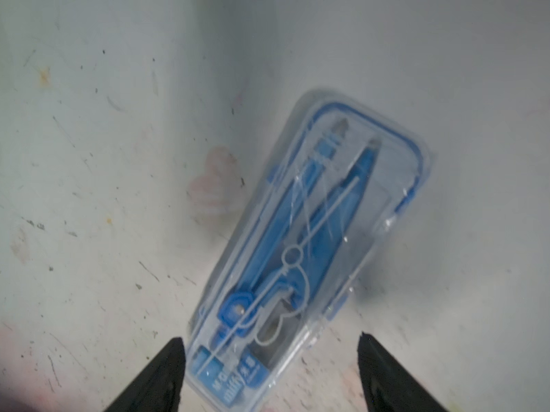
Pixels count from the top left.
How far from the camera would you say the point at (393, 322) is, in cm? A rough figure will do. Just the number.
11
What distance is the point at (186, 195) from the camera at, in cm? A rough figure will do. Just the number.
13
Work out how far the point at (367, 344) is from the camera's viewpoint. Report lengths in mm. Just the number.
85
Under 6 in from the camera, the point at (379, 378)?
yes
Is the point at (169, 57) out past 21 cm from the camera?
no
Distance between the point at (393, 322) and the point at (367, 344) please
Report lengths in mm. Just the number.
30
